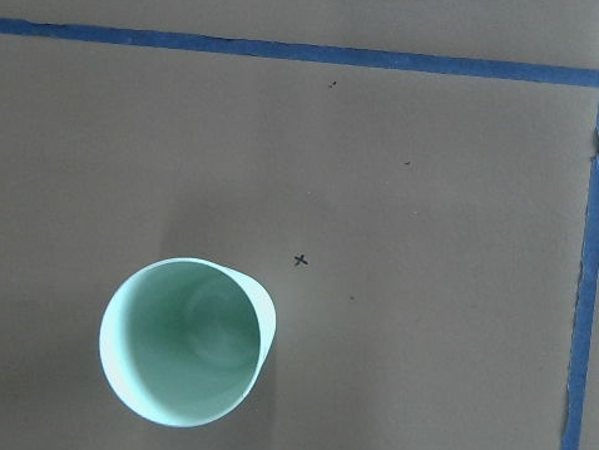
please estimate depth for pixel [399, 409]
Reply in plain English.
From the viewpoint of this photo, pixel [399, 409] is 331 mm away.
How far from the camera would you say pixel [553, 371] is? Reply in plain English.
The picture puts pixel [553, 371] at a depth of 319 mm.
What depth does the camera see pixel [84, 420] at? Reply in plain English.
Relative to the camera, pixel [84, 420] sits at a depth of 359 mm.
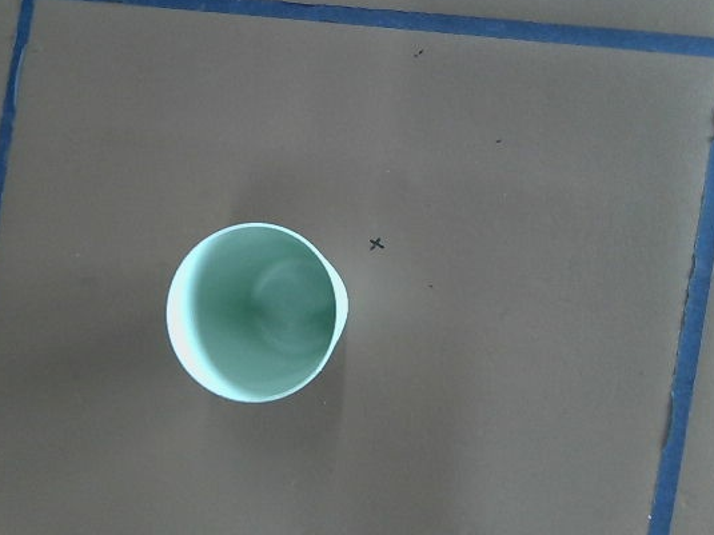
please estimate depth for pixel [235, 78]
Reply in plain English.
From the viewpoint of this photo, pixel [235, 78] is 351 mm away.
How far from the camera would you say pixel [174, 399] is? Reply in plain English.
The picture puts pixel [174, 399] at a depth of 353 mm.
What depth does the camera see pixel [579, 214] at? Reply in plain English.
Relative to the camera, pixel [579, 214] sits at a depth of 322 mm.
